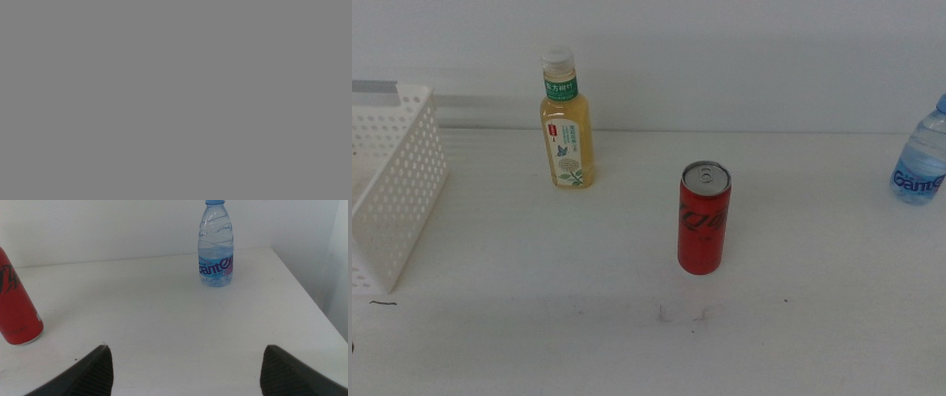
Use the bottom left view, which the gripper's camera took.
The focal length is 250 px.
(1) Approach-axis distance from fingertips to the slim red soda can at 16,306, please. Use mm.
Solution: I'd say 224 millimetres.
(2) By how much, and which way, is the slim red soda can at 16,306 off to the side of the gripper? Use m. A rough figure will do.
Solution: Just about 0.23 metres left.
